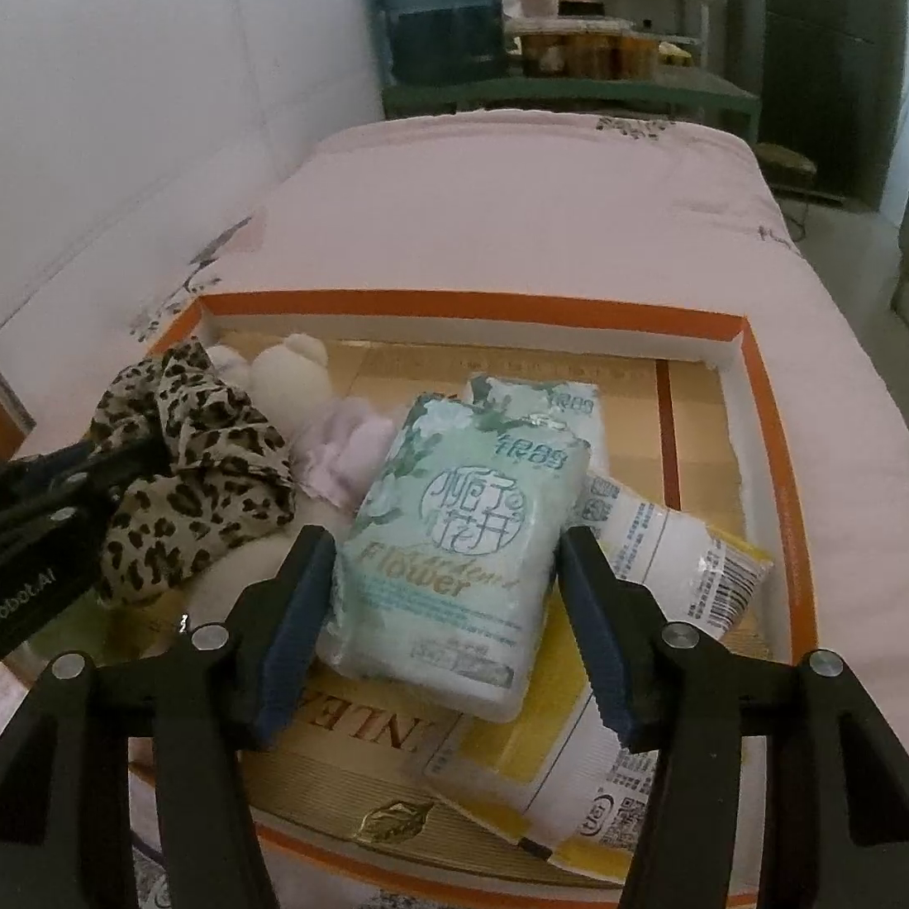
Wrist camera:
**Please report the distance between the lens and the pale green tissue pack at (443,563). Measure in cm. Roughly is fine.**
11 cm

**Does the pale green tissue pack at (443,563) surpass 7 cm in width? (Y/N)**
N

